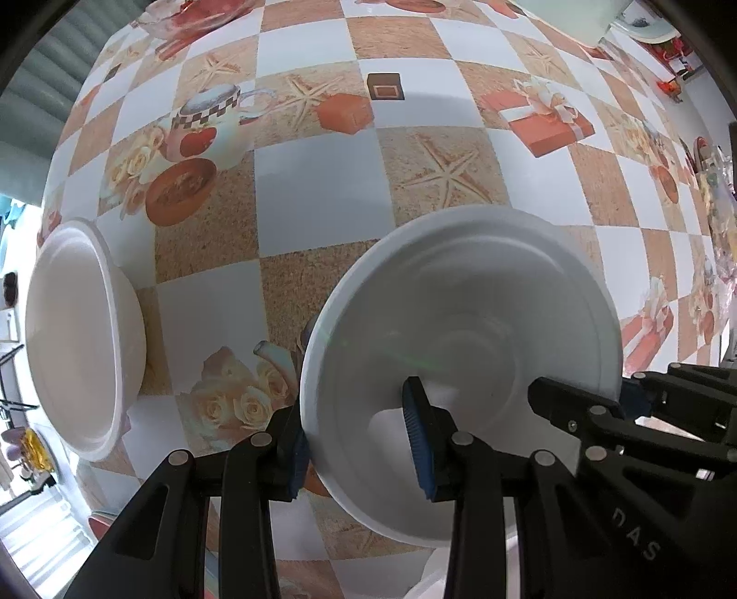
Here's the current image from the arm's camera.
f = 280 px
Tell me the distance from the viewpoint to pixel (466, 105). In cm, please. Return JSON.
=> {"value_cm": 10.7}
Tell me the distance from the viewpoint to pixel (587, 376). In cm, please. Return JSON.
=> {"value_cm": 9.4}
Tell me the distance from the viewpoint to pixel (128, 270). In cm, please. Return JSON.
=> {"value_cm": 10.8}
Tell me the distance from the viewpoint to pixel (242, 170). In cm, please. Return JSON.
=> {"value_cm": 10.7}
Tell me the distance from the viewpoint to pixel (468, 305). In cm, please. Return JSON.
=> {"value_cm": 12.1}
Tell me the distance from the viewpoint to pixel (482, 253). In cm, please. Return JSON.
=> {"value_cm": 10.6}
